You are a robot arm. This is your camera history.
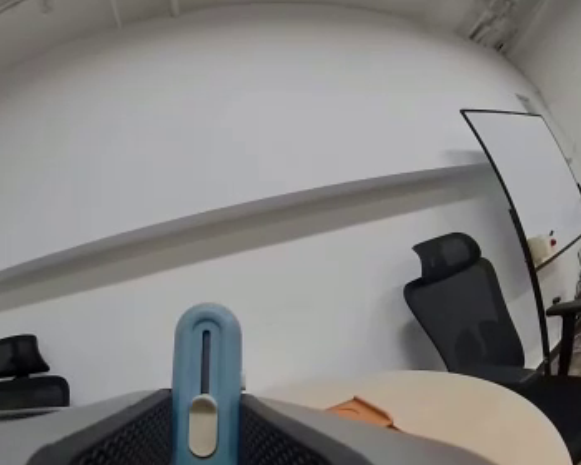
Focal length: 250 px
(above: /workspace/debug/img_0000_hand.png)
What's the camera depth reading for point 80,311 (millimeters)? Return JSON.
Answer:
{"answer_mm": 734}
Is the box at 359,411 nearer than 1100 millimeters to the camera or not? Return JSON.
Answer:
{"answer": true}
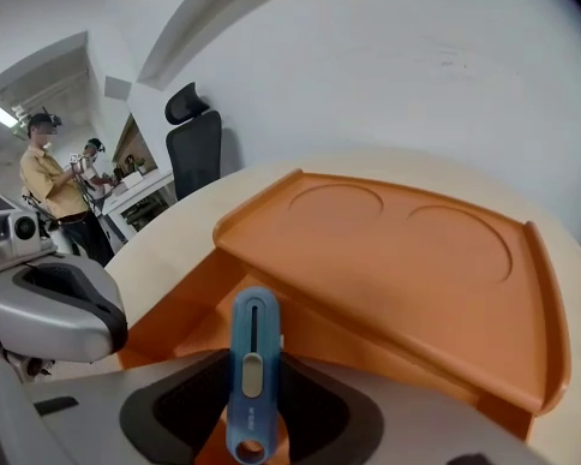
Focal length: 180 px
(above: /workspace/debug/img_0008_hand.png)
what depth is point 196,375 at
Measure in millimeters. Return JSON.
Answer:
{"answer_mm": 56}
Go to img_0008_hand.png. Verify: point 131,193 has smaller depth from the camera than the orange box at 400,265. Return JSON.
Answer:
{"answer": false}
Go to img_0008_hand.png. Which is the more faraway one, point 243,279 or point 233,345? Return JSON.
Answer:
{"answer": "point 243,279"}
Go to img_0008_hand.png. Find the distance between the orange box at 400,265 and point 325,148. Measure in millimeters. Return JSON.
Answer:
{"answer_mm": 659}
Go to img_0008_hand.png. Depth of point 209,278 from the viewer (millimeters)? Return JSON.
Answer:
{"answer_mm": 157}
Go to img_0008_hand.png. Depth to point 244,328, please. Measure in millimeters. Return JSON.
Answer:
{"answer_mm": 94}
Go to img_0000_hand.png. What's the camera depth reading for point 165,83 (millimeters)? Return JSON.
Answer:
{"answer_mm": 1050}
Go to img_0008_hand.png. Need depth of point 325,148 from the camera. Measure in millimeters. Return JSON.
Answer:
{"answer_mm": 669}
